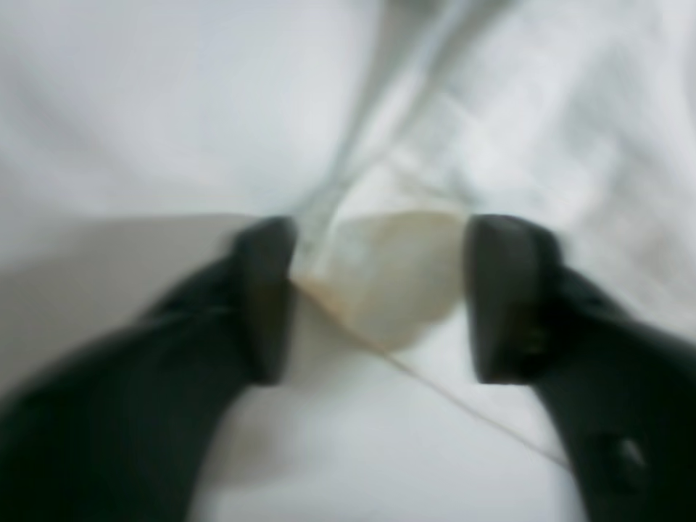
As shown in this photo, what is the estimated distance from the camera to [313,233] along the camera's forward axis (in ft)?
0.416

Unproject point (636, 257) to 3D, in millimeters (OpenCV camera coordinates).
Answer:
(97, -1, 122)

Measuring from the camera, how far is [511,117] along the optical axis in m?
0.122

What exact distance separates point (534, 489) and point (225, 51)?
18.0 centimetres

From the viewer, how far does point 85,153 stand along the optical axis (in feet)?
0.433

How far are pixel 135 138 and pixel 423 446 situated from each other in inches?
5.47

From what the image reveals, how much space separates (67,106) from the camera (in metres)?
0.131

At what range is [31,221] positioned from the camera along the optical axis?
13.4 cm

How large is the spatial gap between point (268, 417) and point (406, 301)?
0.205ft

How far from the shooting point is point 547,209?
12.3cm

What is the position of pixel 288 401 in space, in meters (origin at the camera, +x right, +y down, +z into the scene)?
(-0.020, 0.048, 0.138)

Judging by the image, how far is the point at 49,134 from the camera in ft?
0.431

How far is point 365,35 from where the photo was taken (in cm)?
12.5

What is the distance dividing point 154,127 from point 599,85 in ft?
0.470

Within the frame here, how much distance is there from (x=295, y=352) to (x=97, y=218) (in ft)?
0.248

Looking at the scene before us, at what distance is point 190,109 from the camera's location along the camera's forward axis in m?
0.130

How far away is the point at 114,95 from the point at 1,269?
6.6 centimetres

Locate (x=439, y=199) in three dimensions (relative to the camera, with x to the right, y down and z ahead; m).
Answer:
(0.029, -0.019, 0.121)
